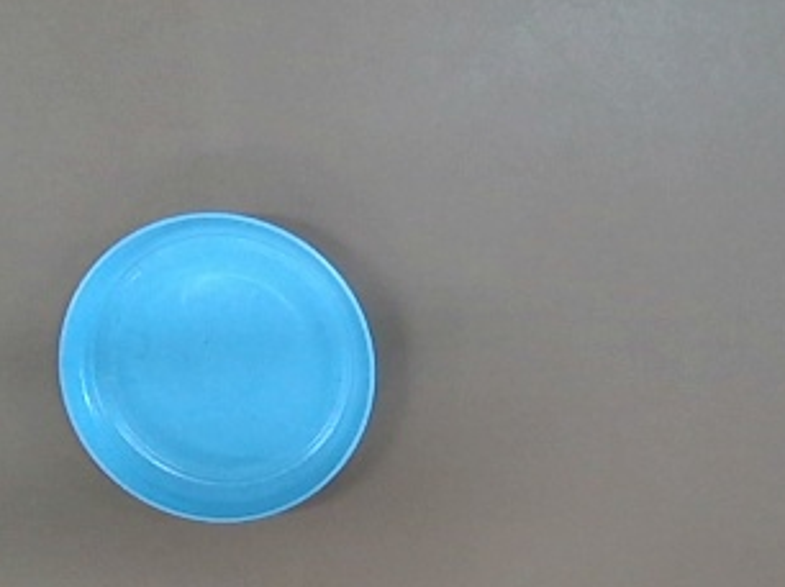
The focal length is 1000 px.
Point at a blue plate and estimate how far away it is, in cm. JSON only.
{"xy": [216, 347], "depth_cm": 63.7}
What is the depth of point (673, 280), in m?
0.62
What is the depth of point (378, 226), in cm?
62.4
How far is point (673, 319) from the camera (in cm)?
63.0
